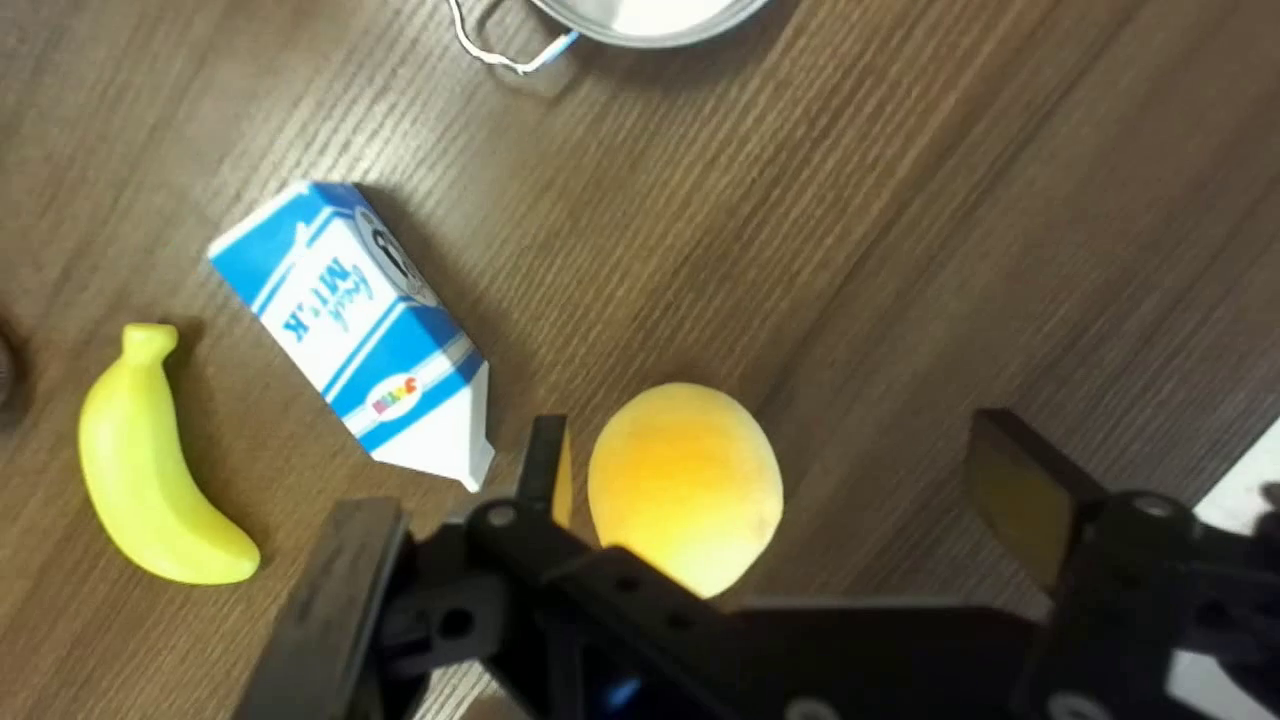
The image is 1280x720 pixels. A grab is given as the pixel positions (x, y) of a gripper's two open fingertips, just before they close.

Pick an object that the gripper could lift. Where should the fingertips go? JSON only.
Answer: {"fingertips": [[87, 520], [252, 437]]}

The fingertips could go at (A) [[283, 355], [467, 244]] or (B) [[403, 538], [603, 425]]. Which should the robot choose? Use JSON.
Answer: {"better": "A", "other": "off_balance"}

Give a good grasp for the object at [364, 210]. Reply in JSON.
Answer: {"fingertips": [[301, 407], [468, 213]]}

